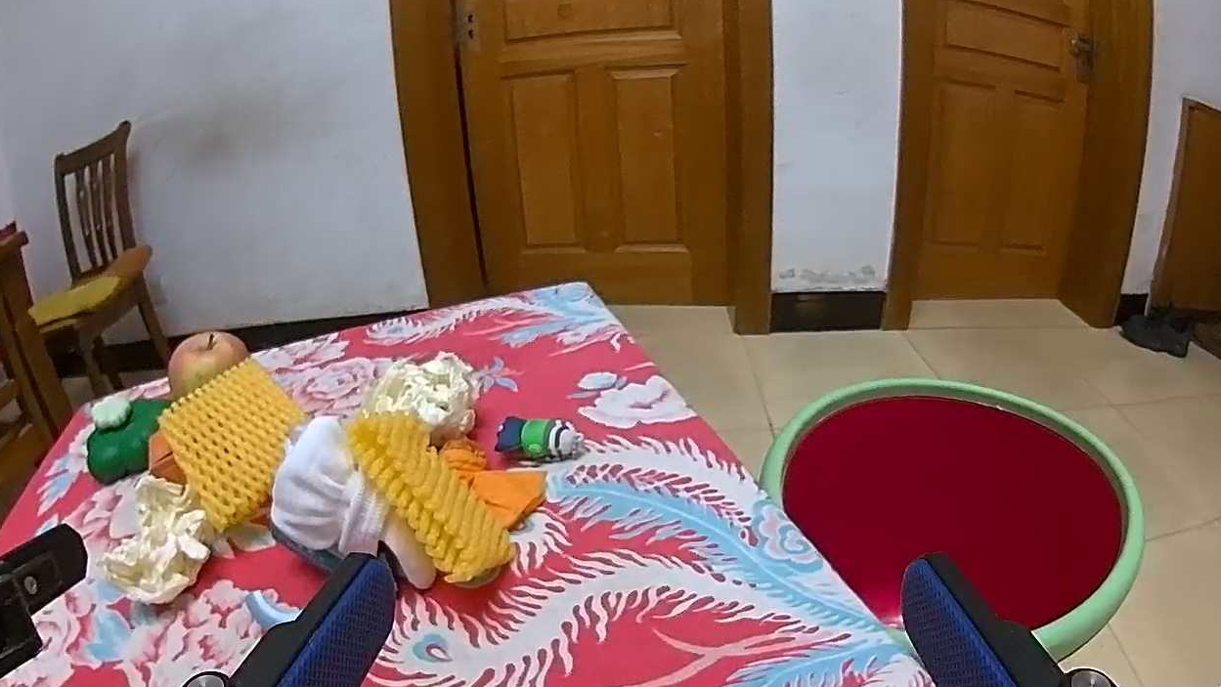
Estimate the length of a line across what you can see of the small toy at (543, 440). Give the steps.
Actual size ≈ 4.8 cm
Endpoints: (496, 438), (582, 443)
Apparent size = √((582 - 496)² + (443 - 438)²) = 86 px
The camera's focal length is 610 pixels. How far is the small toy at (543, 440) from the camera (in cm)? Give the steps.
Depth = focal length · actual size / apparent size = 610 · 4.8 / 86 = 34.0 cm
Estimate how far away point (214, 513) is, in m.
0.249
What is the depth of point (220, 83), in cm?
127.8
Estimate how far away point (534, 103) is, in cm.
164.7
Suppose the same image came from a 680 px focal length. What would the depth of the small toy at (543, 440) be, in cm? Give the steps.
Depth = focal length · actual size / apparent size = 680 · 4.8 / 86 = 38.0 cm
